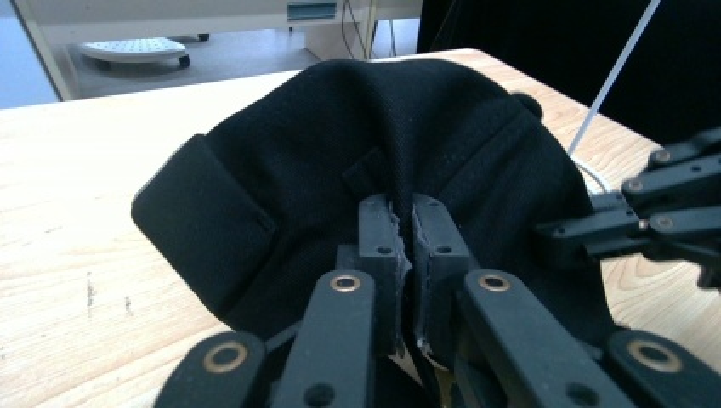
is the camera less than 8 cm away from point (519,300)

Yes

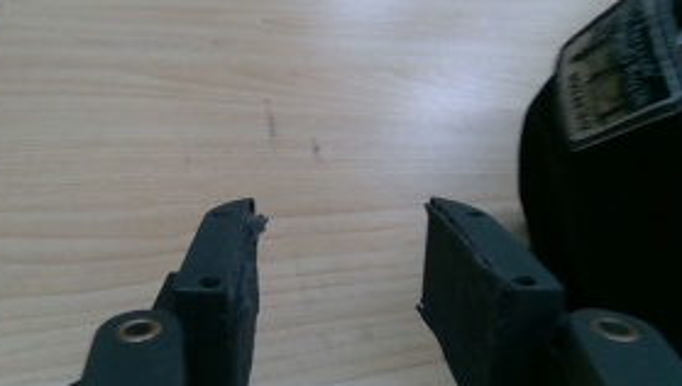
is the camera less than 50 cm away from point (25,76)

Yes

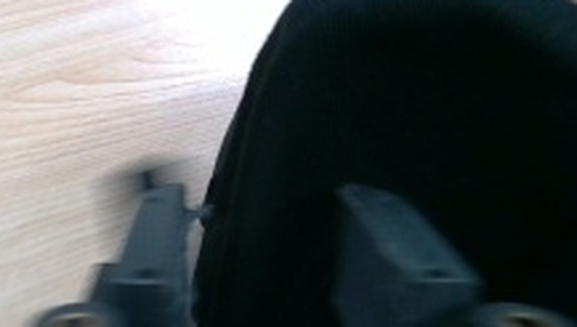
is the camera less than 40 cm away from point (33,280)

Yes

